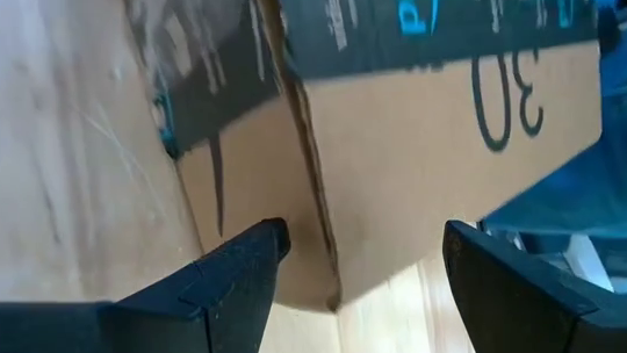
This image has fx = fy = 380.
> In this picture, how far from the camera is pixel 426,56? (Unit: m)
0.14
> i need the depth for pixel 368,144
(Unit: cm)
12
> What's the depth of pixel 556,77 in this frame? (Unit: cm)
23
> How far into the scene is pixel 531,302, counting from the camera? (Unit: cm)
7
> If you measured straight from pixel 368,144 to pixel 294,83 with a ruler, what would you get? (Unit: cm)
3
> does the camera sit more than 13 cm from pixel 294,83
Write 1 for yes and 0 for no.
0
